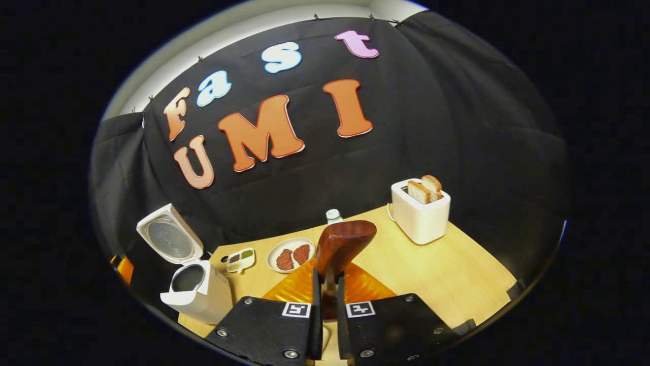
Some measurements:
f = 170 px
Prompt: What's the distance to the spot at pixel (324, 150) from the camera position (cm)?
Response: Depth: 68 cm.

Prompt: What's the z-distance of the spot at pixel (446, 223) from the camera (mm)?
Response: It's 363 mm away.

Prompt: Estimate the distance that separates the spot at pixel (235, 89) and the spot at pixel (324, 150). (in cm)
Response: ~55 cm

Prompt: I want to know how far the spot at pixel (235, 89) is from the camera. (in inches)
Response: Somewhere near 21 in.

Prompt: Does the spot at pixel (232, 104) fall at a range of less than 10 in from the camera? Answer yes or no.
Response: No

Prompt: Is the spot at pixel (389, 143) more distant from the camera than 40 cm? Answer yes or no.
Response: Yes

